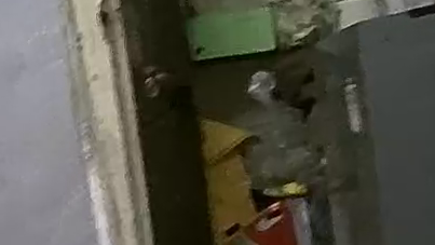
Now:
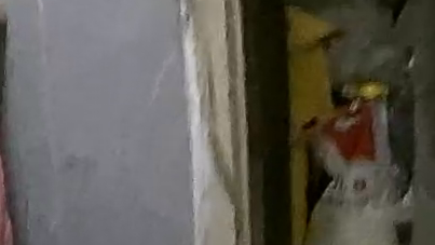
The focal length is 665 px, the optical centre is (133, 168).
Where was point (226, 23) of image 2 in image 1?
[125, 158]
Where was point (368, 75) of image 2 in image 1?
[285, 175]
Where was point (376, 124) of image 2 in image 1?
[297, 221]
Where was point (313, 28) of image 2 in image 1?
[228, 137]
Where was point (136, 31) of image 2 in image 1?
[45, 173]
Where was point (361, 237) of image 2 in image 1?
out of view
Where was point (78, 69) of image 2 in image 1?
out of view
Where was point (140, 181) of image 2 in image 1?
out of view
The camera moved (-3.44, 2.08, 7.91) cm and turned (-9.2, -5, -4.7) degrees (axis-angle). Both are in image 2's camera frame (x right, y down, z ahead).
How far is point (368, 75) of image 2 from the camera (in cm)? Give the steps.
Same point in image 1: (285, 175)
Lens distortion: too large to triangulate
Estimated depth ≈ 159.8 cm
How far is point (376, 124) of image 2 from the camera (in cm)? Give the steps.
Same point in image 1: (297, 221)
Lens distortion: too large to triangulate
Estimated depth ≈ 154.5 cm
